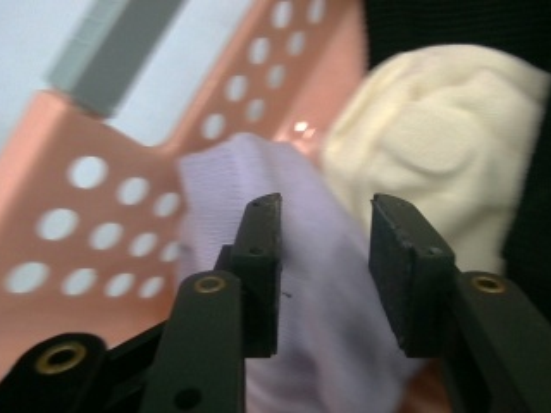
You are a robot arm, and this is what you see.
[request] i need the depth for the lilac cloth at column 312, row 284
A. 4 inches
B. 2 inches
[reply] A
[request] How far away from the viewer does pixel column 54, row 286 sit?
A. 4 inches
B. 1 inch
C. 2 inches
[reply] A
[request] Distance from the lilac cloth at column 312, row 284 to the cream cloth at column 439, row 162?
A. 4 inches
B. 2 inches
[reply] B
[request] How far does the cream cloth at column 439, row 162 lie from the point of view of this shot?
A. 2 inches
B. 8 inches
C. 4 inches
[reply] C
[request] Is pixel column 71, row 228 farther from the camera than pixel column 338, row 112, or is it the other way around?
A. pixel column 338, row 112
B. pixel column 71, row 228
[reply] A
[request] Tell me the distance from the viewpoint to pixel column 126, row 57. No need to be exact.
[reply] 4 inches.
